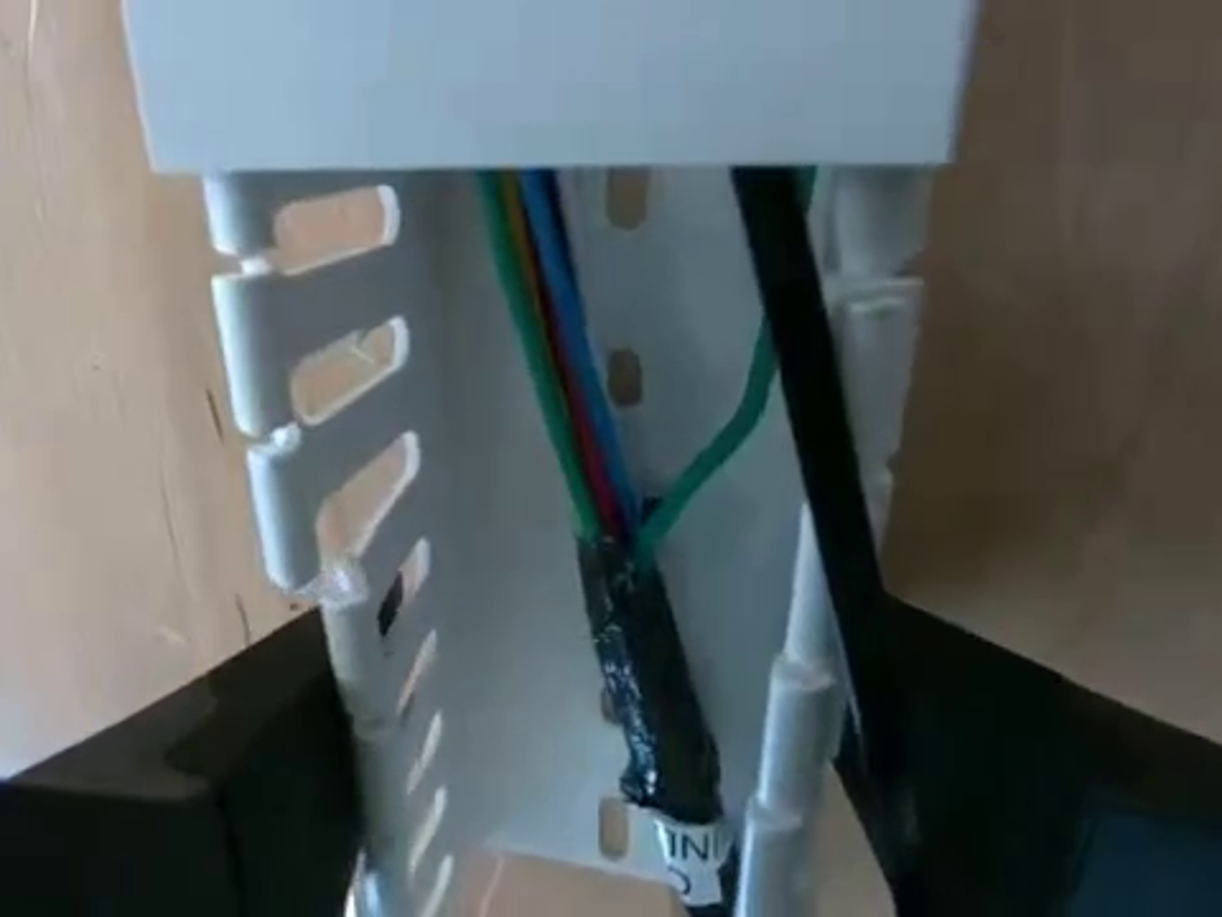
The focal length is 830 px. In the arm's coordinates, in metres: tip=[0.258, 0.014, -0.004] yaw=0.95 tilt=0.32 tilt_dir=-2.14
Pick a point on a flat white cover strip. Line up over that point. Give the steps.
Flat white cover strip: at (543, 75)
Going straight down, the gripper lands at: (599, 609)
Gap right in the image: about 0.004 m
Gap up in the image: about 0.062 m
Image right, in the arm's axes = (cos(yaw), sin(yaw)) = (cos(0.95), sin(0.95)) = (0.582, 0.813)
Image up, in the arm's axes = (-sin(yaw), cos(yaw)) = (-0.813, 0.582)
Move = gap right * image right + gap up * image up = 0.004 * (0.582, 0.813) + 0.062 * (-0.813, 0.582) = (-0.048, 0.039) m
Target = tip + move = (0.258, 0.014) + (-0.048, 0.039) = (0.210, 0.053) m
Length of the move = sqrt((-0.048)^2 + 0.039^2) = 0.062 m
Lined up before moving (within 0.02 m)? 0.062 >= 0.02, so no
